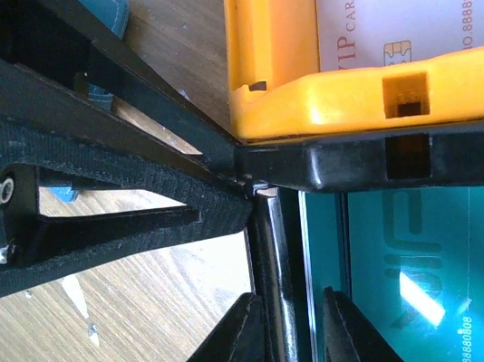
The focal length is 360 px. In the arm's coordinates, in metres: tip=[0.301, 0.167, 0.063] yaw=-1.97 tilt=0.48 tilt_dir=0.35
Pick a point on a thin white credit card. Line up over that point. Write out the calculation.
Thin white credit card: at (393, 16)
Going straight down, the gripper lands at: (303, 298)
Offset right in the picture ≈ 0.022 m
Offset up in the picture ≈ 0.086 m
Picture right, in the arm's axes = (cos(yaw), sin(yaw)) = (cos(-1.97), sin(-1.97)) = (-0.389, -0.921)
Picture up, in the arm's axes = (-sin(yaw), cos(yaw)) = (0.921, -0.389)
Move = offset right * picture right + offset up * picture up = 0.022 * (-0.389, -0.921) + 0.086 * (0.921, -0.389) = (0.071, -0.054) m
Target = tip + move = (0.301, 0.167) + (0.071, -0.054) = (0.372, 0.113) m
Length of the move = sqrt(0.071^2 + (-0.054)^2) = 0.089 m
Lined up before moving (within 0.02 m)? 0.089 >= 0.02, so no
